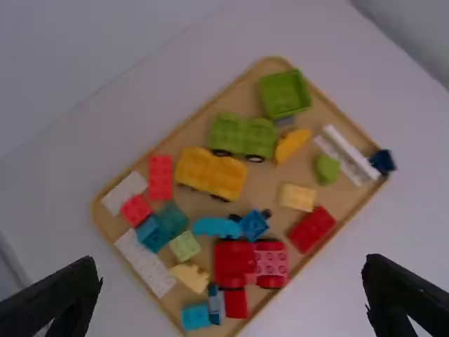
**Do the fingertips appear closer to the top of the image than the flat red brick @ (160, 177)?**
No

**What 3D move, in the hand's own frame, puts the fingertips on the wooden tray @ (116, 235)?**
Left by 15.9 cm, down by 17.4 cm, forward by 23.0 cm

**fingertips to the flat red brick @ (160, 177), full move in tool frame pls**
Left by 10.1 cm, down by 10.8 cm, forward by 27.7 cm

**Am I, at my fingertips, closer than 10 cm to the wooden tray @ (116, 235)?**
No

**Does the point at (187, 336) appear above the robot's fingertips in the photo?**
No

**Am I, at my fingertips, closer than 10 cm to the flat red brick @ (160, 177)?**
No

